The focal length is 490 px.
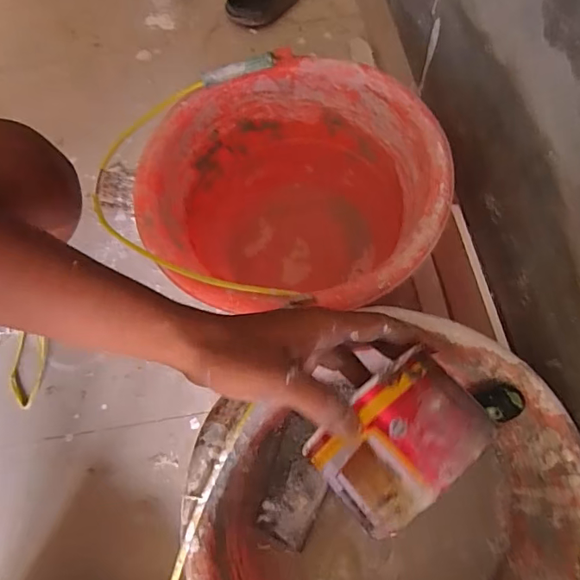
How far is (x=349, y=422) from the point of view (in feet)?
0.86

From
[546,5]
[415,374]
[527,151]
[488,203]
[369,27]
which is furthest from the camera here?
[369,27]

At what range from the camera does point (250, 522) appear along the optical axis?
0.43 m

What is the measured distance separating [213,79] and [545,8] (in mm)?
298

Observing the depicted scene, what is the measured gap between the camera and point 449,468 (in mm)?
253

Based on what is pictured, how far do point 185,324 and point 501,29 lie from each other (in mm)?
342

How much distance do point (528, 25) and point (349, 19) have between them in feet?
1.82

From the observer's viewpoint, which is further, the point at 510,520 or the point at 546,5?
the point at 510,520

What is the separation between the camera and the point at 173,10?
83.2cm

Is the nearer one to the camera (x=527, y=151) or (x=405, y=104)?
(x=527, y=151)

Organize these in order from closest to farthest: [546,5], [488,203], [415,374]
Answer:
[415,374], [546,5], [488,203]

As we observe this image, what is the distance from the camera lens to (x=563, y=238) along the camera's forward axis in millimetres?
364

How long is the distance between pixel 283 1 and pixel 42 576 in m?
0.87

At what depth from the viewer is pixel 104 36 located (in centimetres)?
83.4

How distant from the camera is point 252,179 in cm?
60.5

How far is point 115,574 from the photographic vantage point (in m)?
0.51

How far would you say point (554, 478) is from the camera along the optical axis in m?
0.36

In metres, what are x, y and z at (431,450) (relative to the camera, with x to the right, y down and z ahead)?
(0.075, 0.084, 0.259)

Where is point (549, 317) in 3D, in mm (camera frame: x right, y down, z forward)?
(207, 22, 391)

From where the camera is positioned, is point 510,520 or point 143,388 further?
point 143,388

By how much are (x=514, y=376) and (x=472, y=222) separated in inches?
7.67

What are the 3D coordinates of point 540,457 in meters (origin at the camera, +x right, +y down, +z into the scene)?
(0.193, 0.129, 0.377)

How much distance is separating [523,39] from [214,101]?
0.29 m
